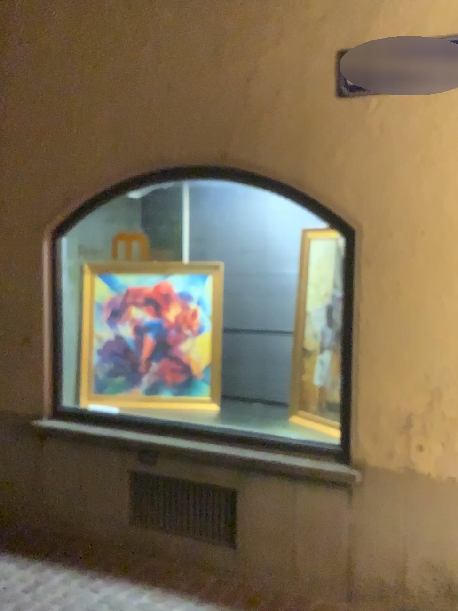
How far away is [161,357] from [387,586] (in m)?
1.97

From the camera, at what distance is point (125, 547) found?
13.8ft

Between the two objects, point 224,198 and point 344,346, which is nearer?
point 344,346

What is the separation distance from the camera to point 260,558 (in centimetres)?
386

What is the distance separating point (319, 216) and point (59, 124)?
1.74 meters

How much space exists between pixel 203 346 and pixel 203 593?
154 centimetres

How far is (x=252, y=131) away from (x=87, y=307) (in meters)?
1.69

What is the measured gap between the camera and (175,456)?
13.4 ft

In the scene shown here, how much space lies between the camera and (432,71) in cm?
330

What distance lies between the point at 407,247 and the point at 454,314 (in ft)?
1.18

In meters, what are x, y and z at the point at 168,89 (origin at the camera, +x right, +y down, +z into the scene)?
(-0.32, -1.14, 4.02)

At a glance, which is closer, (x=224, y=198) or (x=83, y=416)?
(x=83, y=416)

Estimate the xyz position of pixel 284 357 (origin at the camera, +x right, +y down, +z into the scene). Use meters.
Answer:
(0.34, 0.32, 4.70)

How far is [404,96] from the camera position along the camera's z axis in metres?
3.38

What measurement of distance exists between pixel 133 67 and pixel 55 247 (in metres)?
1.14

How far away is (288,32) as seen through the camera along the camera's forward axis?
3671 millimetres

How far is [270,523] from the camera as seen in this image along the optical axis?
3838 millimetres

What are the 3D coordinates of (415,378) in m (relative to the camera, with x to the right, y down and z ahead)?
(0.84, 0.33, 3.42)

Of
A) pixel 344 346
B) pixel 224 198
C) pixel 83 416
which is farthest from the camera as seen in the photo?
pixel 224 198

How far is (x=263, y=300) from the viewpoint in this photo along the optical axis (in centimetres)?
488

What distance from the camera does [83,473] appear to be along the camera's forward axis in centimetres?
443

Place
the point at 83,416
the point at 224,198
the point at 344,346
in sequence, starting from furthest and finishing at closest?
1. the point at 224,198
2. the point at 83,416
3. the point at 344,346
